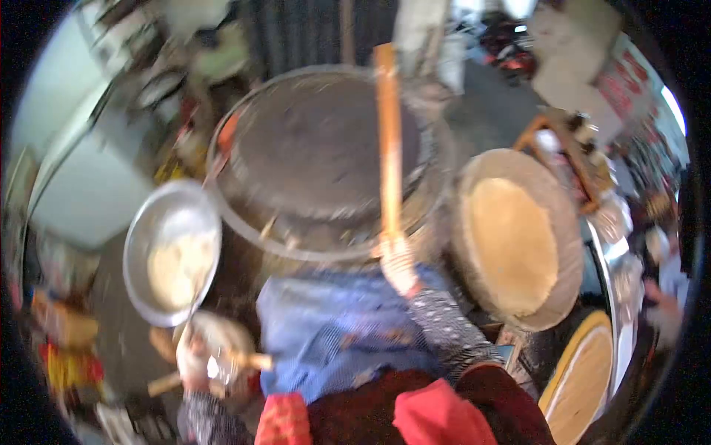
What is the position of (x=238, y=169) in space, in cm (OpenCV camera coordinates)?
(-31.7, -14.6, 58.6)

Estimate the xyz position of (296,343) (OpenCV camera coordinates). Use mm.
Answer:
(-120, 282, 459)

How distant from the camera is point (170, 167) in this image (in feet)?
3.137

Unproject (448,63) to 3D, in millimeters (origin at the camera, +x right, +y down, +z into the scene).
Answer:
(722, -1130, 1234)

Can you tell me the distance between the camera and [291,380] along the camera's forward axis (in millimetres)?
403

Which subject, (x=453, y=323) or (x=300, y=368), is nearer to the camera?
(x=453, y=323)

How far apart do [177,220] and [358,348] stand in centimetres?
80.1

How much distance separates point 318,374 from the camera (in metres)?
0.397

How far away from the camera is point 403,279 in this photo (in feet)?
1.473

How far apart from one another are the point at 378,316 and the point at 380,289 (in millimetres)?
94

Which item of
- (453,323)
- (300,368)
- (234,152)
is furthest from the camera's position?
(234,152)

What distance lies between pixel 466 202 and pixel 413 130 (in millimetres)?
299

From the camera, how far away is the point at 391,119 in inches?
16.73

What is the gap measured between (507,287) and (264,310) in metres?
0.727

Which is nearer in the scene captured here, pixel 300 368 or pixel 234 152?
pixel 300 368

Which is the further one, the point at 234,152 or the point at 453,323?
the point at 234,152

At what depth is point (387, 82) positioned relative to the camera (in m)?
0.423

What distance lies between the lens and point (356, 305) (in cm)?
56.3

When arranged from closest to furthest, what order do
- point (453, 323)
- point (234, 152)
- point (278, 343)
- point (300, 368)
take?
1. point (453, 323)
2. point (300, 368)
3. point (278, 343)
4. point (234, 152)

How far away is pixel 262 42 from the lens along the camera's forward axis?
0.974m

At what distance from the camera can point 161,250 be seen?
0.686 meters

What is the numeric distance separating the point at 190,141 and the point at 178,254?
697 mm

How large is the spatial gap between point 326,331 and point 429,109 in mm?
1263
